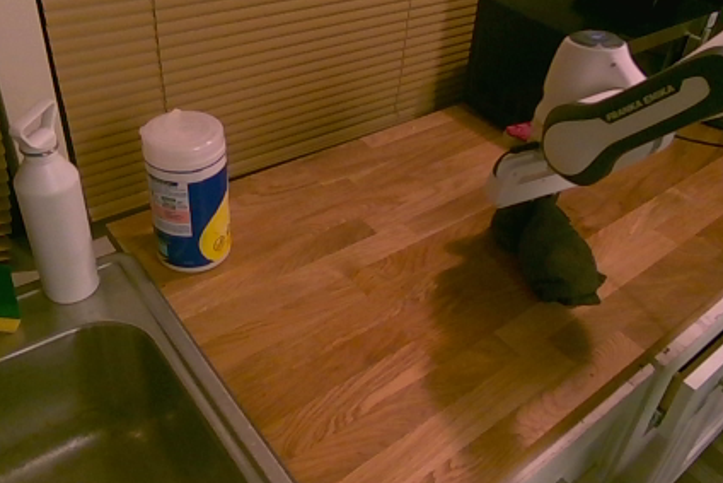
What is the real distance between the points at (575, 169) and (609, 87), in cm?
13.3
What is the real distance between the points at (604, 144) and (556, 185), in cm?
24.9
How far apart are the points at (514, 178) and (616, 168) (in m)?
0.17
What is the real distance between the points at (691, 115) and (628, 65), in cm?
17.6
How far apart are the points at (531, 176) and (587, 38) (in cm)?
20.8
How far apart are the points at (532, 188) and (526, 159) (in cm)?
5.6
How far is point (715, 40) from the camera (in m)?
0.66
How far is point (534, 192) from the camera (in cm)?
97.8
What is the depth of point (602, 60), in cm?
83.2
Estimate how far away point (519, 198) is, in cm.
97.1
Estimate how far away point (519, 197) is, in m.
0.97
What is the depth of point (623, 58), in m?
0.83
